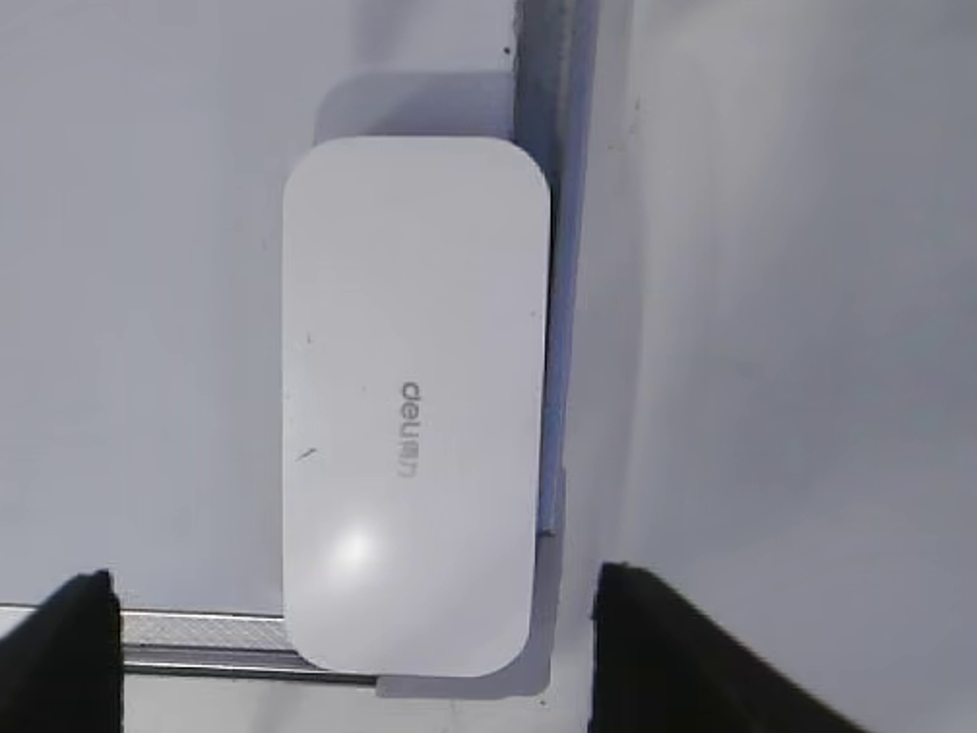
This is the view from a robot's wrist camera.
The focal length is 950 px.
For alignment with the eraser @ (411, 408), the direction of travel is right.
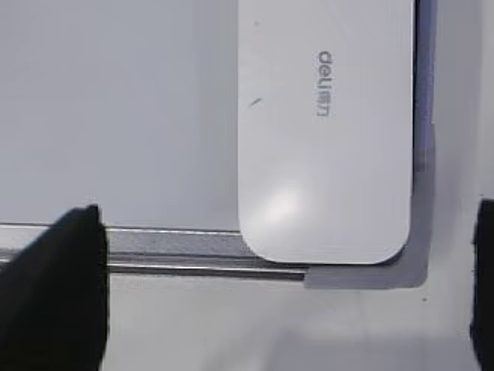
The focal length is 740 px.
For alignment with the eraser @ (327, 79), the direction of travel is right.
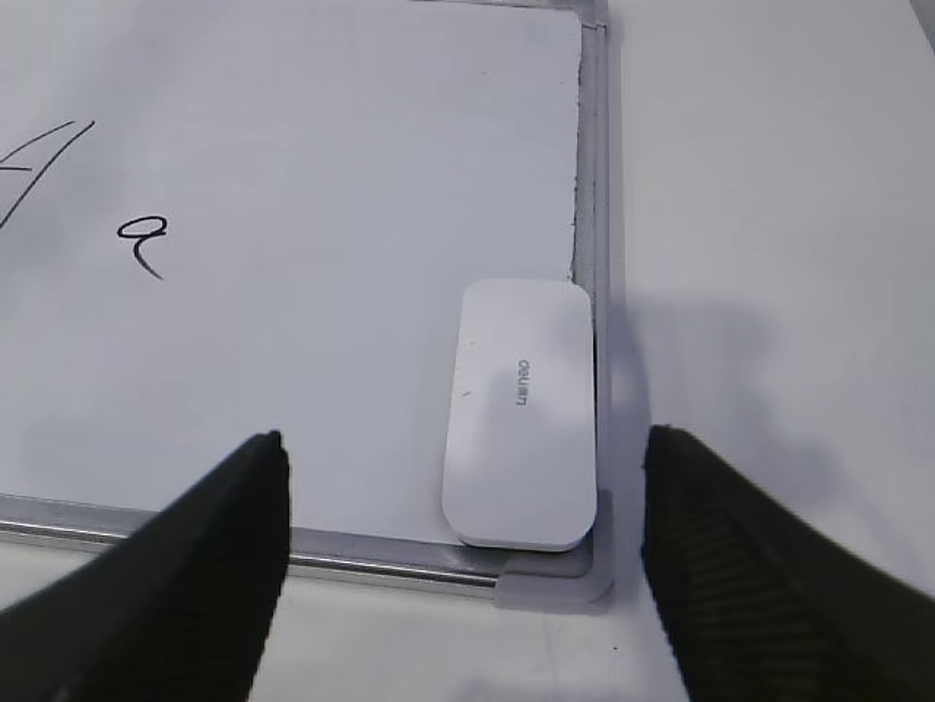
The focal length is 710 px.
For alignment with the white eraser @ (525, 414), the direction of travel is right.
